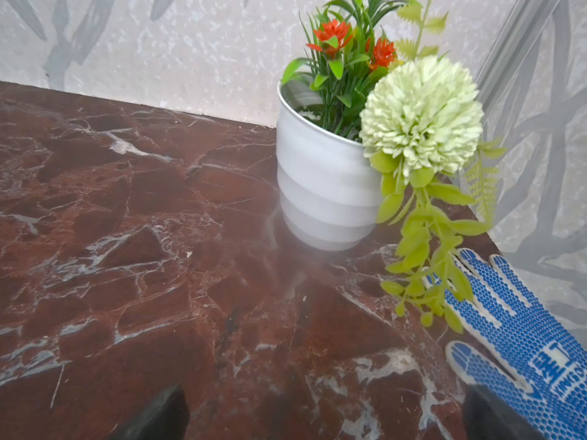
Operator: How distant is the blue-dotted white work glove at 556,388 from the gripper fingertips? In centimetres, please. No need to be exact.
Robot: about 24cm
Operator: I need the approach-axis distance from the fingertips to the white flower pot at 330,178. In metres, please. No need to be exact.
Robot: about 0.13m
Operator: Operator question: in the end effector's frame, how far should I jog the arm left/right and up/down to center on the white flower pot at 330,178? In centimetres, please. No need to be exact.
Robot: right by 1cm; up by 3cm
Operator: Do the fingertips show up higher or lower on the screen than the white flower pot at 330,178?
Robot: lower
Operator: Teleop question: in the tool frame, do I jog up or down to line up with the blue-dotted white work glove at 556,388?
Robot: down
